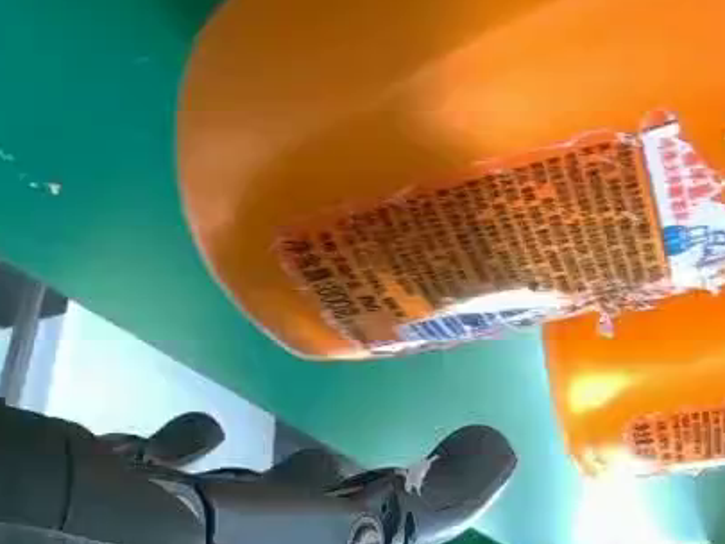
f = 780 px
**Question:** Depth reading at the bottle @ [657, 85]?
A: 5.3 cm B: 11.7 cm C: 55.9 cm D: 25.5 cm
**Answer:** B

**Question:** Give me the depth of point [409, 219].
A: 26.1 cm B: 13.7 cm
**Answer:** B

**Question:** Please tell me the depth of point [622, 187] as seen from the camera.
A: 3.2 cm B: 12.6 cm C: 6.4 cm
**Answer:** B

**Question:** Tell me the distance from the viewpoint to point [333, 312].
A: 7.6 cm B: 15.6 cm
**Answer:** B

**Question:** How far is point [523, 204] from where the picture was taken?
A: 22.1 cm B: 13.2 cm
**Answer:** B

